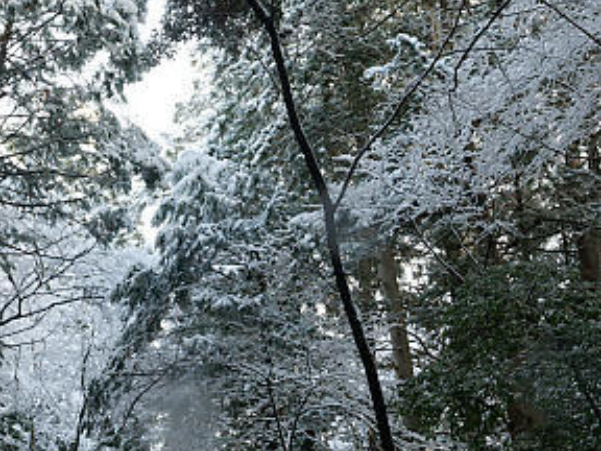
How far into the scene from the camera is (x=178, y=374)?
1290 centimetres

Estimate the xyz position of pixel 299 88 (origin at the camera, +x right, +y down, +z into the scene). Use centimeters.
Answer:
(-8, -225, 1471)

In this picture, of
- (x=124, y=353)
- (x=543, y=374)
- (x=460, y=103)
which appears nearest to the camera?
(x=543, y=374)

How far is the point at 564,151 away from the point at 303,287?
4.29 meters

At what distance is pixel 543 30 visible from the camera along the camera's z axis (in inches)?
418

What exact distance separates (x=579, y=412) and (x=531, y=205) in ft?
20.3

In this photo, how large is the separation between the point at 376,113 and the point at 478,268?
9.85 ft

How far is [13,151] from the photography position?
417 inches

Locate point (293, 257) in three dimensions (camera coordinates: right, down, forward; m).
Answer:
(-0.16, 0.50, 13.49)

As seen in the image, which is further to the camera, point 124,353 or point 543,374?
point 124,353

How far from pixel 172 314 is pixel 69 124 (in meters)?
3.76

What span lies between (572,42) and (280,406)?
19.8ft

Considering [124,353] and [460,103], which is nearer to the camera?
[460,103]

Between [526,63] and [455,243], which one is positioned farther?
[455,243]

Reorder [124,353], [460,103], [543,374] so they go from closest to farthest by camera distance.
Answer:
[543,374], [460,103], [124,353]

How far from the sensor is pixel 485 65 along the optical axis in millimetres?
11105

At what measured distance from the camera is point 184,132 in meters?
22.1

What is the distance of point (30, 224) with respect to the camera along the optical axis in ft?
41.3

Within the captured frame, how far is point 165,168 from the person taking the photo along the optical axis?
39.2 ft

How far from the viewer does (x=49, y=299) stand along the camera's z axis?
1470cm

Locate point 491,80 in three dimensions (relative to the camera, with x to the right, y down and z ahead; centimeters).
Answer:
(218, -169, 1075)

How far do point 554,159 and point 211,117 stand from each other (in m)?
8.11

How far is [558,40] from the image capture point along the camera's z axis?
1027 centimetres
